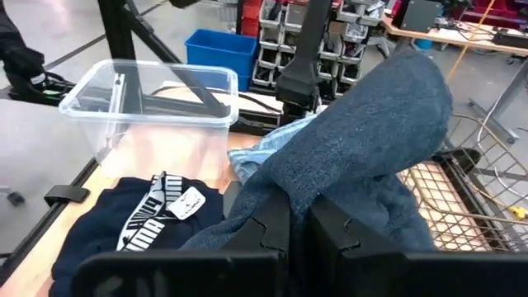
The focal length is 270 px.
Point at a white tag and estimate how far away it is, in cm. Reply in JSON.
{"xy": [190, 202], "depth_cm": 41.0}
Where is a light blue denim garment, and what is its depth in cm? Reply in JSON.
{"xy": [246, 157], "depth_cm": 47.7}
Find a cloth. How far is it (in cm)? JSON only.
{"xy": [96, 232], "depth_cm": 37.2}
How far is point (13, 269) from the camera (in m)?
0.343
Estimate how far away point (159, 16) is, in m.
3.548
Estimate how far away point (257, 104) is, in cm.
71.7
